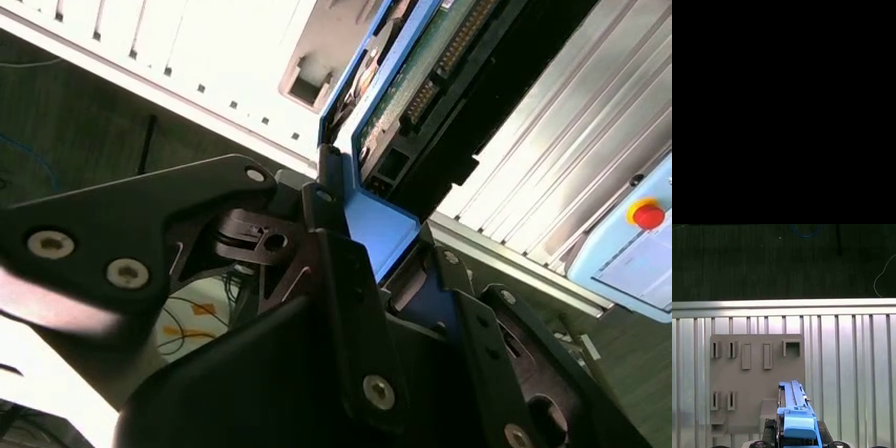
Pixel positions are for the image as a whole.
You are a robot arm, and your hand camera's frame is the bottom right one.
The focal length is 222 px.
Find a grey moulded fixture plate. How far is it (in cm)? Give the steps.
Position in the image: (749, 367)
Endpoints: (757, 334), (757, 432)
Size in the image = 432 - 334 = 98 px
True size: about 21.5 cm
Depth = focal length * true size / size in the image = 222 * 21.5 / 98 = 48.7 cm
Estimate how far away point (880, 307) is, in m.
0.508
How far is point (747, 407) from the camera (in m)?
0.483
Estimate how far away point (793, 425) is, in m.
0.118
